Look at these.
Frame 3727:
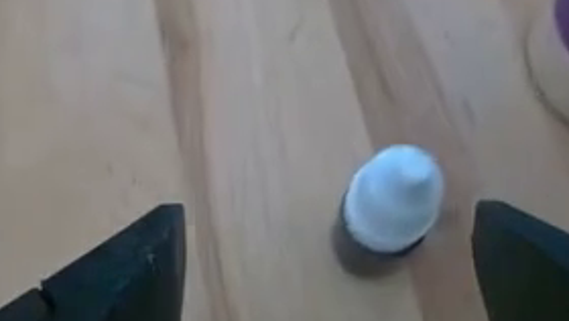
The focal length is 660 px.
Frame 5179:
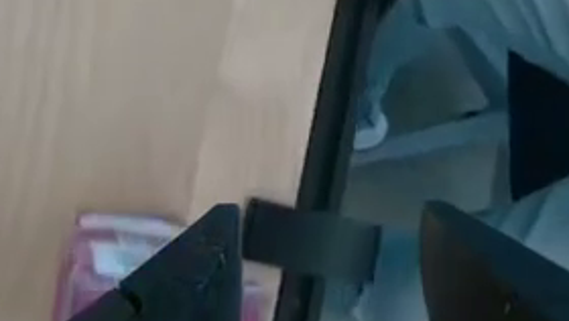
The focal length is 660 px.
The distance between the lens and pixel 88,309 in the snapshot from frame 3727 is 7.0 centimeters.
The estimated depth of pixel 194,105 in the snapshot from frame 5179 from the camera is 26.2 centimeters.
